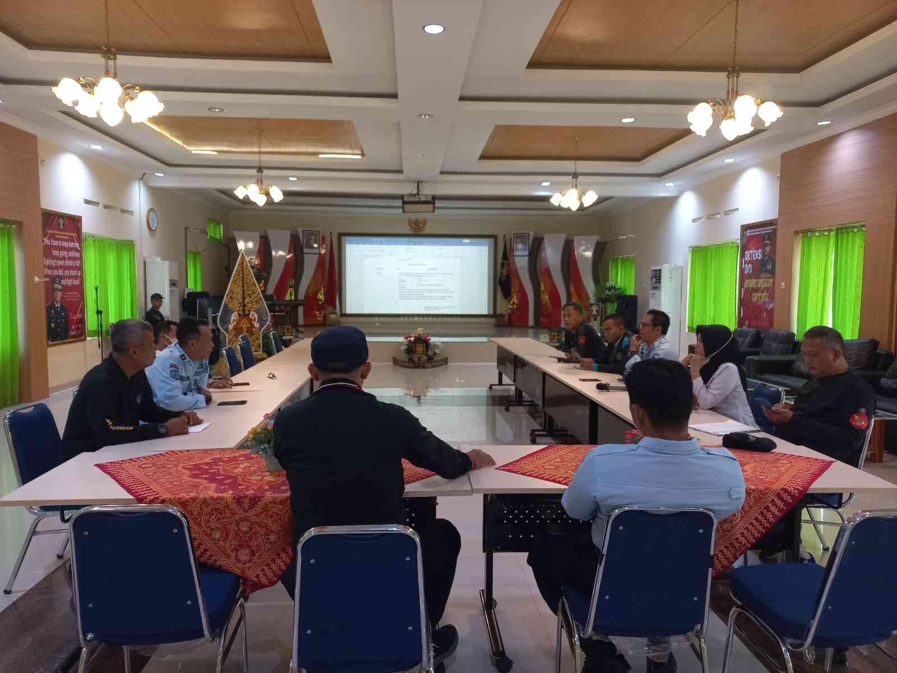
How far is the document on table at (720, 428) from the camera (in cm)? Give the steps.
Opposite edges: (690, 426), (758, 430)
Actual span ~ 34.4 cm
Span in the image = sqrt((758 - 690)**2 + (430 - 426)**2) = 68 px
Focal length ~ 590 px
Depth = focal length * actual span / span in the image = 590 * 34.4 / 68 = 298.5 cm
